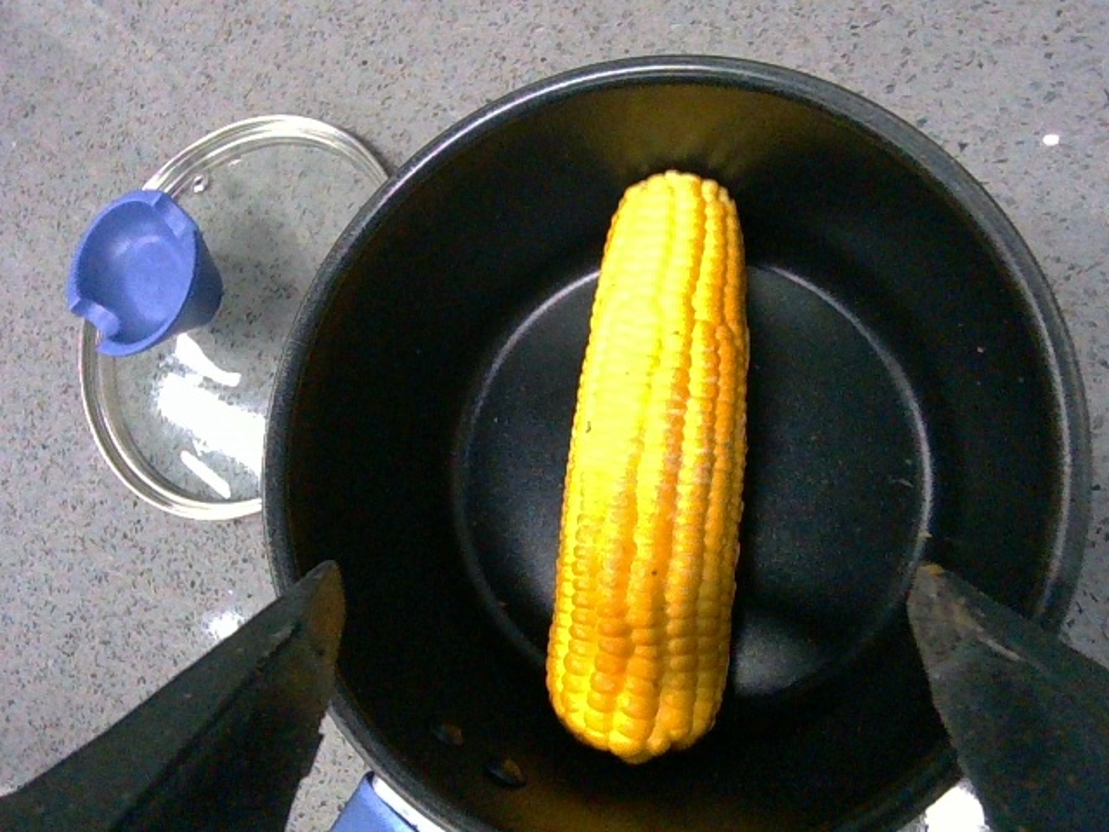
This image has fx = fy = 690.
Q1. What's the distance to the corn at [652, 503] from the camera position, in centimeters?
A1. The corn at [652, 503] sits about 18 cm away.

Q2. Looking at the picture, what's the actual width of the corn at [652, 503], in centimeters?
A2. Around 5 cm across.

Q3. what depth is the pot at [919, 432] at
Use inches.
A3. That's 8 in.

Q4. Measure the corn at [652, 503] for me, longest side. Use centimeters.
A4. close to 15 cm

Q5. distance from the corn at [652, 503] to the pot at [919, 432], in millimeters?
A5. Best guess: 84 mm.

